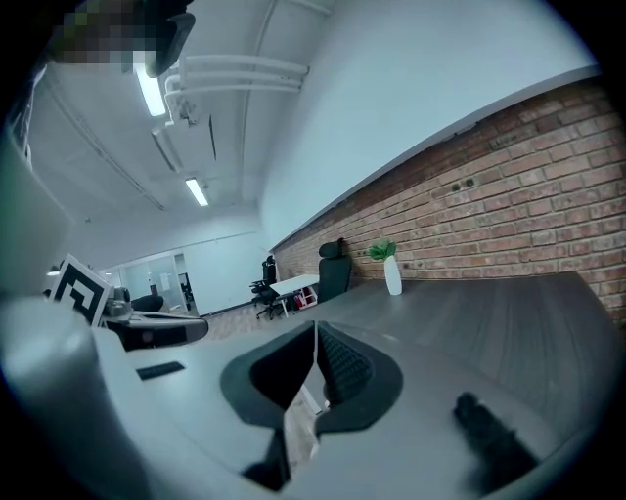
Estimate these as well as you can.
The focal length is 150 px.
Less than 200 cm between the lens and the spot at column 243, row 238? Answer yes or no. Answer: no
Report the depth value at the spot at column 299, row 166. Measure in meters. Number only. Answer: 1.481
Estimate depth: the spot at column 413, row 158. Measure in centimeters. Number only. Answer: 64.7
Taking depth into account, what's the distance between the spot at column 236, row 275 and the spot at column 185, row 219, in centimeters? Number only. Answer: 231.7
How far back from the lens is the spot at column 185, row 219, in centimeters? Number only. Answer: 348.4
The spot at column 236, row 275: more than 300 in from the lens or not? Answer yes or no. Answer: no
